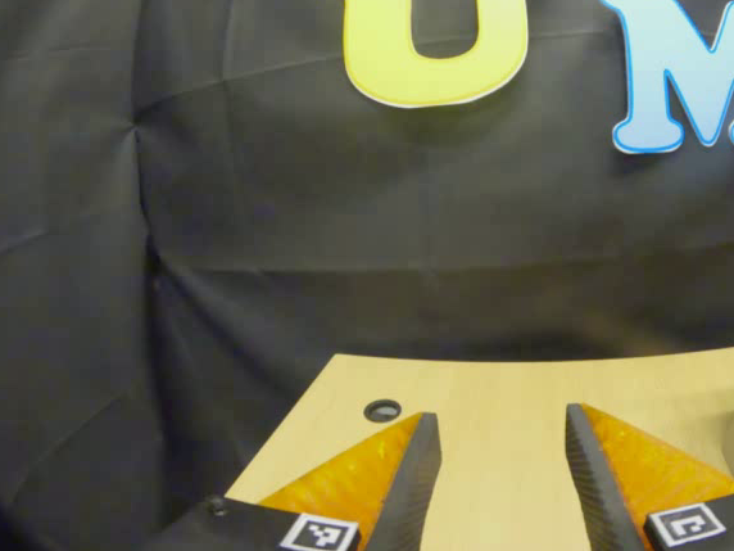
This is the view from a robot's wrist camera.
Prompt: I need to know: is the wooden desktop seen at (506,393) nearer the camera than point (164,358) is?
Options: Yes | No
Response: Yes

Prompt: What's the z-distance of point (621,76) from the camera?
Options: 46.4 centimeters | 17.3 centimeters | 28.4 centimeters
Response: 46.4 centimeters

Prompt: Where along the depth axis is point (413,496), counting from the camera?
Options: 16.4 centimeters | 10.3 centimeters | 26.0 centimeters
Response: 10.3 centimeters

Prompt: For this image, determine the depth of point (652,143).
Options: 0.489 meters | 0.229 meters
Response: 0.489 meters

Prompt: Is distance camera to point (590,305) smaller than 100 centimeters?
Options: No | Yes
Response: Yes

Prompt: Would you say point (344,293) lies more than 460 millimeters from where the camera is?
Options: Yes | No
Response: Yes

